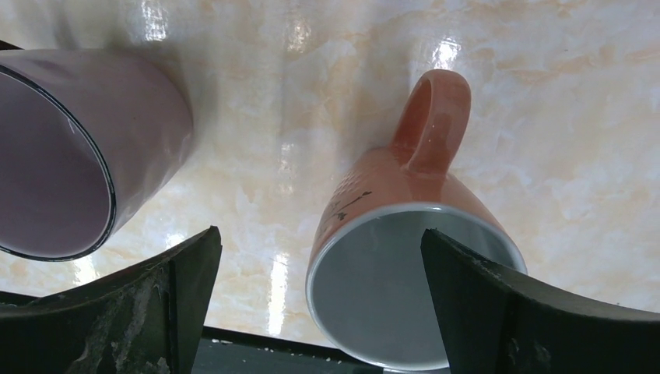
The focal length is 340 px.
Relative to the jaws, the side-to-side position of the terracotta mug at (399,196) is 2.7 centimetres right.
